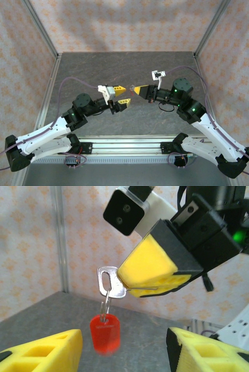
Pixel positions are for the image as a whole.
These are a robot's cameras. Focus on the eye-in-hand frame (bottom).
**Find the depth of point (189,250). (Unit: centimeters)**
Looks like 14.2cm.

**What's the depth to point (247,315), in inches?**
About 13.9in.

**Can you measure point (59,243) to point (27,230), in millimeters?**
Roughly 182mm.

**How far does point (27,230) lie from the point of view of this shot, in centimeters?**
Somewhere near 66.6cm.

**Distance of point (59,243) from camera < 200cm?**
Yes

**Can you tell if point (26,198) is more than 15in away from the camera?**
Yes

